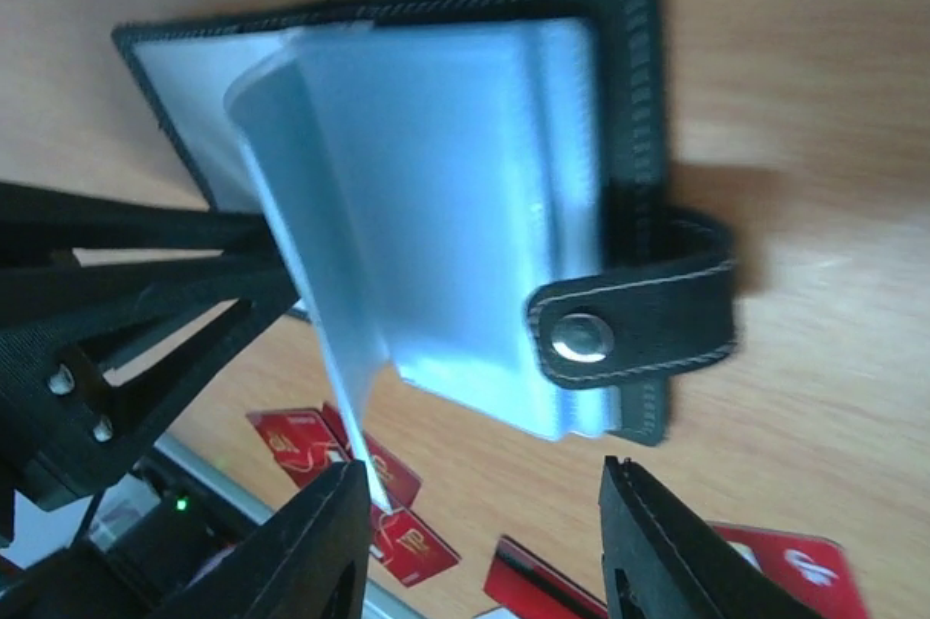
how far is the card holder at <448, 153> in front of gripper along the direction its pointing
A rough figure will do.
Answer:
2 inches.
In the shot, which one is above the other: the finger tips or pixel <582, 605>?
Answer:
The finger tips.
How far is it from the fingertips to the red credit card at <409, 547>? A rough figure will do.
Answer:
9 inches.
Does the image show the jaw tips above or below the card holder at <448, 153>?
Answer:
Below.
